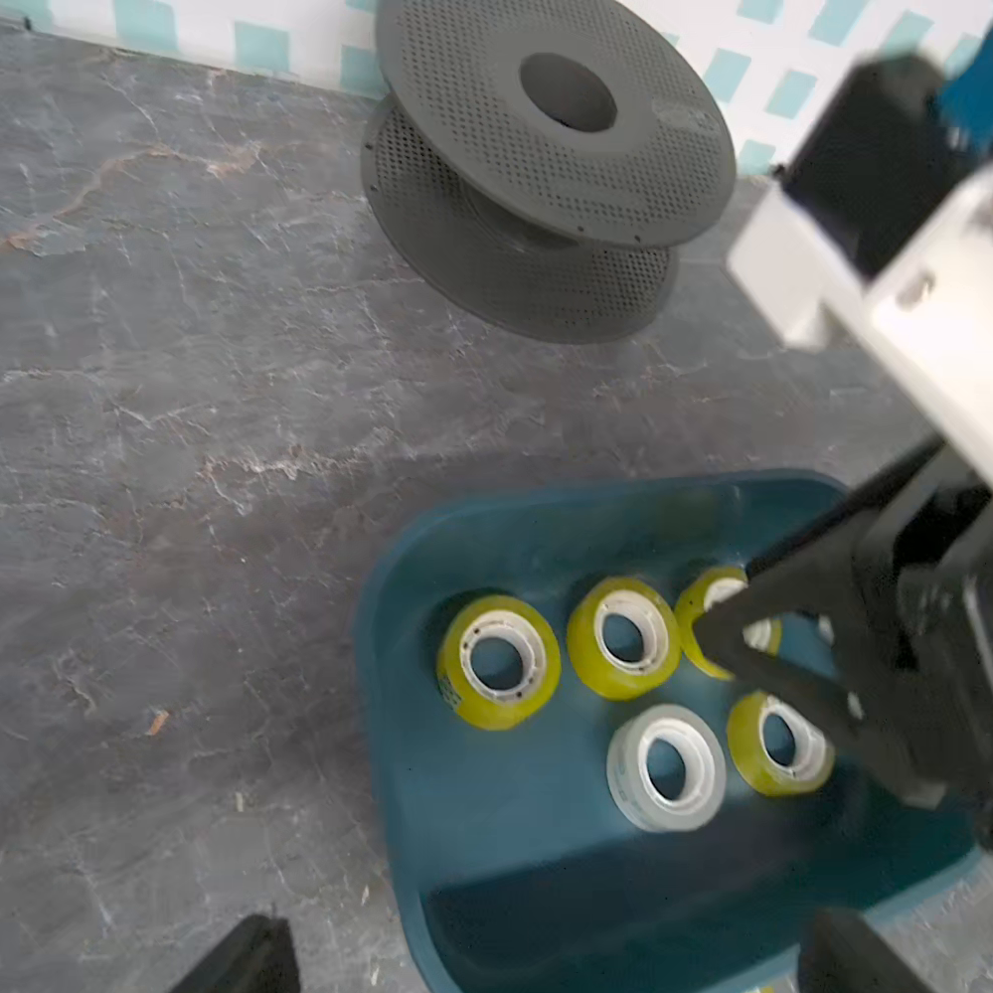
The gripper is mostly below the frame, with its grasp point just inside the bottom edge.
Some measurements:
> how should u move the fingers to reach the grey spool at (565, 291) (side, height, depth)
Reply in plain English.
Shift 17 millimeters right, 52 millimeters up and 348 millimeters forward.
> How far forward, along the gripper's axis, is the tape roll at (492, 618) from the tips of the jaws? Reply in plain English.
Estimated 177 millimeters.
> What's the straight-line gap from fingertip to the white roll at (658, 813)? Reply in plain English.
180 millimeters.
> lateral offset of the tape roll at (492, 618) from the gripper fingers? Reply in plain English.
Close to 18 millimeters left.
